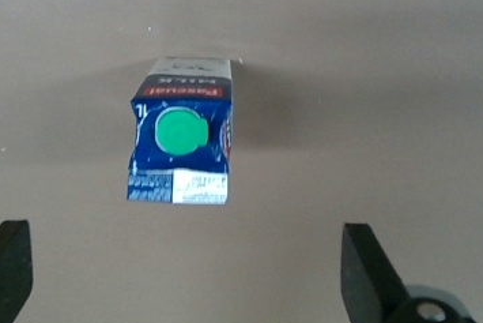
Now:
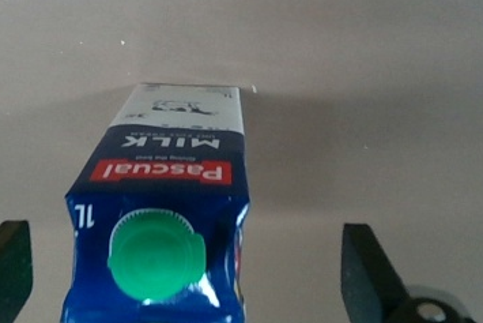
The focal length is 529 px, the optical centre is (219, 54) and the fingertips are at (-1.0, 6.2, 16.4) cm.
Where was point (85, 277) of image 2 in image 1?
[142, 144]
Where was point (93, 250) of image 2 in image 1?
[146, 128]
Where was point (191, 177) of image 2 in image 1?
[199, 94]
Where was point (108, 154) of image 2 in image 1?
[150, 85]
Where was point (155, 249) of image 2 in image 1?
[180, 127]
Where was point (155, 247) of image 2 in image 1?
[181, 126]
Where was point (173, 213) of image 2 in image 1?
[190, 110]
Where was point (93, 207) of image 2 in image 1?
[146, 106]
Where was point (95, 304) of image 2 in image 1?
[148, 158]
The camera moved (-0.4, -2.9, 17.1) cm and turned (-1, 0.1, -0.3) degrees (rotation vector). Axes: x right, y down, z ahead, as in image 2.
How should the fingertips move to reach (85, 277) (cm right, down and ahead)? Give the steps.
Match in image 1: (142, 144)
Lens distortion: small
Without the rotation = (142, 144) rotated by (1, -0.1, 0.3) degrees = (141, 134)
Parallax in y = 134 − 277 = -143 px
Pixels from centre = 134 − 54 = 80 px
Depth = (focal length × move down − pixels from centre × move ahead) / parallax = (529 × (-2.9) − 80 × 17.1) / (-143) = (-1534.1 − 1368) / (-143) = -2902.1 / (-143) = 20.3 cm
Right of the camera = (x − centre x) × depth / focal length = (85 − 219) × 20.3 / 529 = -5.1 cm
Down from the camera = (y − centre y) × depth / focal length = (277 − 54) × 20.3 / 529 = 8.6 cm
Offset = (right, down, depth) − fingertips = (-5.1, 8.6, 20.3) − (-1.0, 6.2, 16.4) = (-4.1, 2.4, 3.9) cm
Between the fingers? no
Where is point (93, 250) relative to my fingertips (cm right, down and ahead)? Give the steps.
Match in image 1: (146, 128)
Lens distortion: small
Without the rotation = (146, 128) rotated by (1, -0.1, 0.3) degrees = (145, 118)
Parallax in y = 118 − 250 = -132 px
Pixels from centre = 118 − 54 = 64 px
Depth = (focal length × move down − pixels from centre × move ahead) / parallax = (529 × (-2.9) − 64 × 17.1) / (-132) = (-1534.1 − 1094.4) / (-132) = -2628.5 / (-132) = 19.9 cm
Right of the camera = (x − centre x) × depth / focal length = (93 − 219) × 19.9 / 529 = -4.7 cm
Down from the camera = (y − centre y) × depth / focal length = (250 − 54) × 19.9 / 529 = 7.4 cm
Offset = (right, down, depth) − fingertips = (-4.7, 7.4, 19.9) − (-1.0, 6.2, 16.4) = (-3.7, 1.2, 3.5) cm
Between the fingers? no
